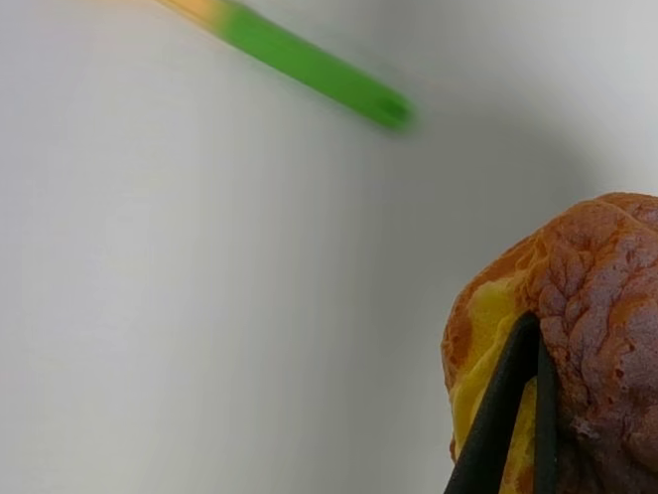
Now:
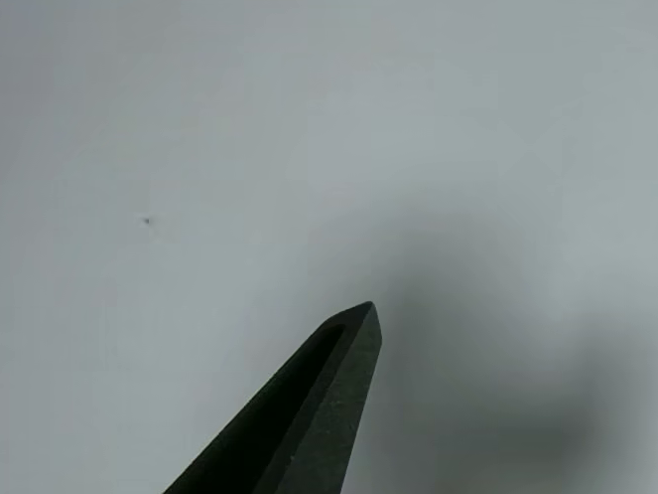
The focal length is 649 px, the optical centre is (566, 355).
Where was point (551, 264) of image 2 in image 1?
out of view
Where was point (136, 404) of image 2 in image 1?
out of view
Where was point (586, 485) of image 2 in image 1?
out of view
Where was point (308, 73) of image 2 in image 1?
[281, 433]
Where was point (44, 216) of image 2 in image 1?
out of view
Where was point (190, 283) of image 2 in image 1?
out of view
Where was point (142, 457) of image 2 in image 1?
out of view
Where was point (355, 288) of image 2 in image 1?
out of view
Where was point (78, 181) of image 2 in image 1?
out of view
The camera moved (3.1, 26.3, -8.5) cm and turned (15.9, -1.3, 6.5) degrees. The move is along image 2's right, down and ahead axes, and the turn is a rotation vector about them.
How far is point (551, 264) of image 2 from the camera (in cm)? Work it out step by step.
Match in image 1: out of view, so can't triangulate
Depth ≈ 30.9 cm
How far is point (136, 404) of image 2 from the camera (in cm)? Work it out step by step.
Match in image 1: out of view, so can't triangulate
Depth ≈ 28.3 cm
